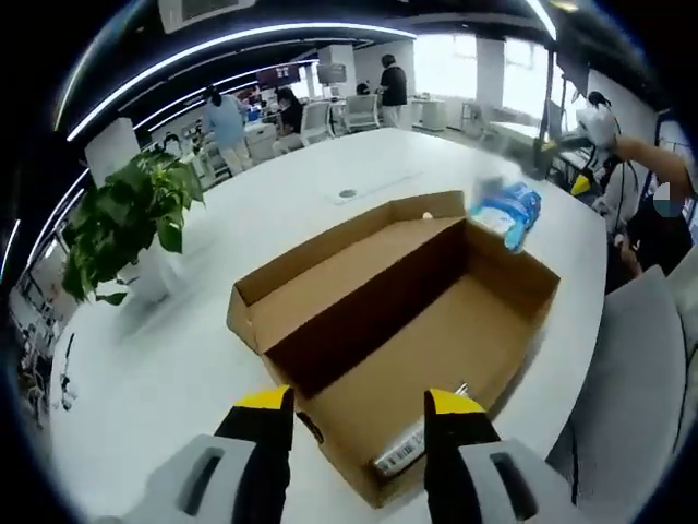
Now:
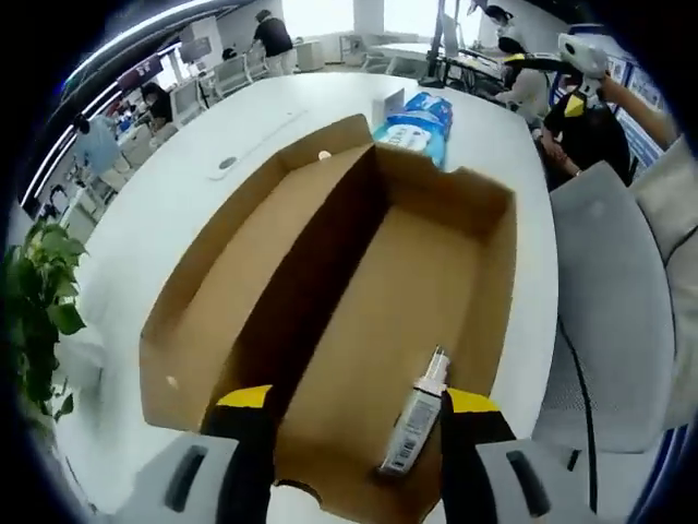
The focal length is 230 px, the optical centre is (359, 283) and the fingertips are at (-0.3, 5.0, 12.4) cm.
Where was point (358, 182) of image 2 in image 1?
[441, 245]
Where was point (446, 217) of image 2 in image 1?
[505, 293]
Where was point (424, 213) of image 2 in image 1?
[489, 285]
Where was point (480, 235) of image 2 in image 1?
[527, 313]
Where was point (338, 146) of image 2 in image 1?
[439, 212]
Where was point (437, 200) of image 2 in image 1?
[502, 276]
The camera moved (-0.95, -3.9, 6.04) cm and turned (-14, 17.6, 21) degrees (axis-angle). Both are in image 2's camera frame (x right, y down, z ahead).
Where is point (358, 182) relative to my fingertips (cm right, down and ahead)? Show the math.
Match in image 1: (441, 245)
Lens distortion: too large to triangulate
Depth by eye ≈ 20.8 cm
Right of the camera ≈ -0.1 cm
Down from the camera ≈ -9.8 cm
From the fingertips = (right, down, depth) − fingertips = (-0.1, -9.8, 20.8) − (-0.3, 5.0, 12.4) = (0.2, -14.8, 8.4) cm
Between the fingers? no
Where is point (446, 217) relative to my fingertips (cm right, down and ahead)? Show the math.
Match in image 1: (505, 293)
Lens distortion: too large to triangulate
Depth by eye ≈ 25.2 cm
Right of the camera ≈ 10.3 cm
Down from the camera ≈ -7.8 cm
From the fingertips = (right, down, depth) − fingertips = (10.3, -7.8, 25.2) − (-0.3, 5.0, 12.4) = (10.6, -12.8, 12.8) cm
Between the fingers? no
